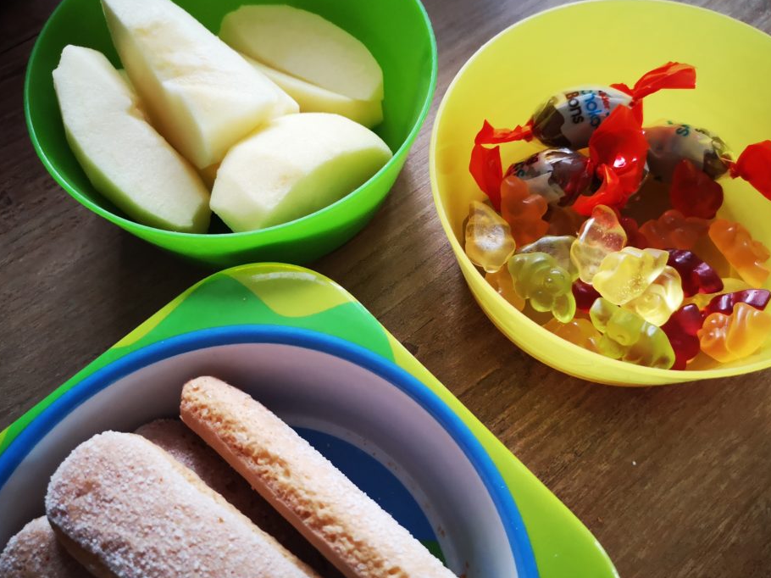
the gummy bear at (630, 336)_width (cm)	1
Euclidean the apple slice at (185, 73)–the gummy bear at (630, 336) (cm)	12
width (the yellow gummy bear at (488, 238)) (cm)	1
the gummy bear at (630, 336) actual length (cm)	2
